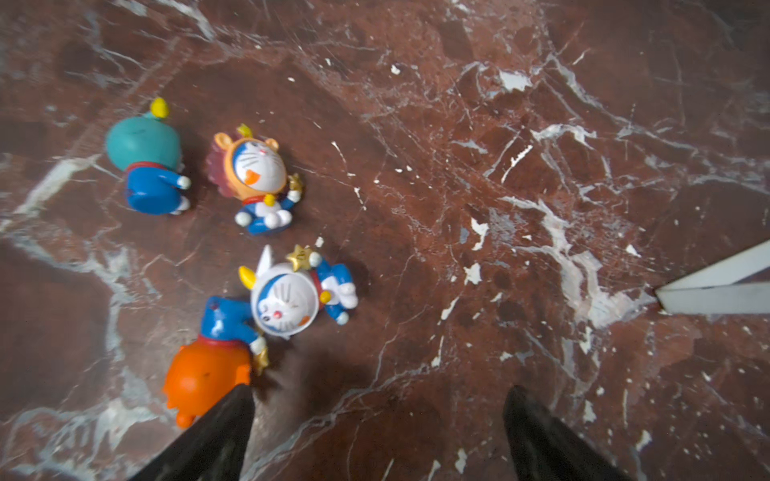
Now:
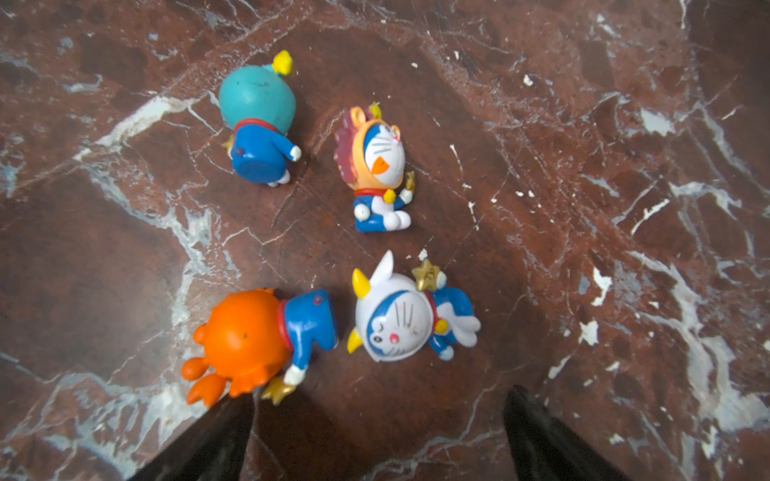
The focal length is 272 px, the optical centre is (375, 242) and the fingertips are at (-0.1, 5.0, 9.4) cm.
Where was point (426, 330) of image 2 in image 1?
[311, 302]
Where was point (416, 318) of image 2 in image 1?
[294, 294]
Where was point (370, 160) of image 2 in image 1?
[242, 173]
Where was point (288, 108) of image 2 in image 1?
[171, 146]
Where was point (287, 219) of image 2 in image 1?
[195, 239]
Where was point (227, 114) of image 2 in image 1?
[116, 163]
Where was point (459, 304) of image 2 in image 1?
[339, 275]
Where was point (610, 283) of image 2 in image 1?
[487, 228]
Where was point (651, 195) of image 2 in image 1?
[516, 145]
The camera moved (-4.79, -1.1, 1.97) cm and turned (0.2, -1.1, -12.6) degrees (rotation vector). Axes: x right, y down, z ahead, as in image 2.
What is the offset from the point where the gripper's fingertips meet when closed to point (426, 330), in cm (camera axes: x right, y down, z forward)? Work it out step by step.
In image 1: (311, 302)
Lens distortion: small
With the camera's turn undone = (311, 302) rotated by (-0.2, 1.1, 12.6) degrees = (305, 288)
Disparity in x = 305 - 426 = -121 px
Pixels from centre = 305 - 375 = -70 px
Depth = (focal length * move right - pixels from centre * move ahead) / disparity = (272 * (-4.79) - (-70) * 1.97) / (-121) = (-1302.88 - (-137.9)) / (-121) = -1164.98 / (-121) = 9.6 cm
Right of the camera ≈ 1.8 cm
Down from the camera ≈ 2.9 cm
Offset = (right, down, depth) - fingertips = (1.8, 2.9, 9.6) - (-0.1, 5.0, 9.4) = (1.9, -2.1, 0.2) cm
Would closing now pinch that exact spot? no
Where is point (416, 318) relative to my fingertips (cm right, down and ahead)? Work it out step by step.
In image 1: (294, 294)
Lens distortion: small
With the camera's turn undone = (294, 294) rotated by (-0.2, 1.1, 12.6) degrees = (290, 276)
Disparity in x = 290 - 416 = -126 px
Pixels from centre = 290 - 375 = -85 px
Depth = (focal length * move right - pixels from centre * move ahead) / disparity = (272 * (-4.79) - (-85) * 1.97) / (-126) = (-1302.88 - (-167.45)) / (-126) = -1135.43 / (-126) = 9.0 cm
Right of the camera = (x - centre x) * depth / focal length = (416 - 375) * 9.0 / 272 = 1.4 cm
Down from the camera = (y - centre y) * depth / focal length = (318 - 242) * 9.0 / 272 = 2.5 cm
Offset = (right, down, depth) - fingertips = (1.4, 2.5, 9.0) - (-0.1, 5.0, 9.4) = (1.5, -2.5, -0.4) cm
Would closing now pinch that exact spot? no
